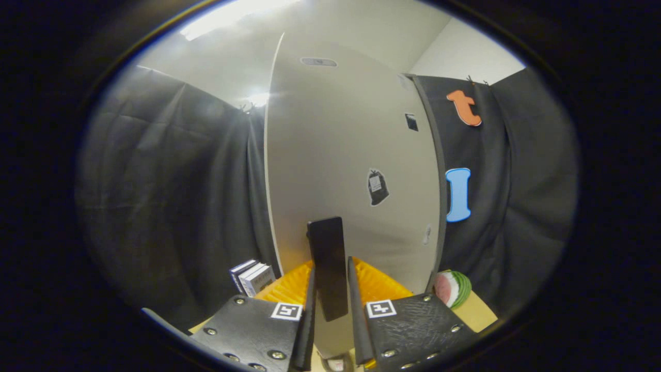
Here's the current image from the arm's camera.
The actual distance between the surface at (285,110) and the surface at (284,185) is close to 0.088m.
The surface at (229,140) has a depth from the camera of 0.859m.
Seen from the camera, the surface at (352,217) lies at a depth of 0.184m.
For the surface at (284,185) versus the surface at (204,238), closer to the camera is the surface at (284,185).
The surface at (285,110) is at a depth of 0.147m.
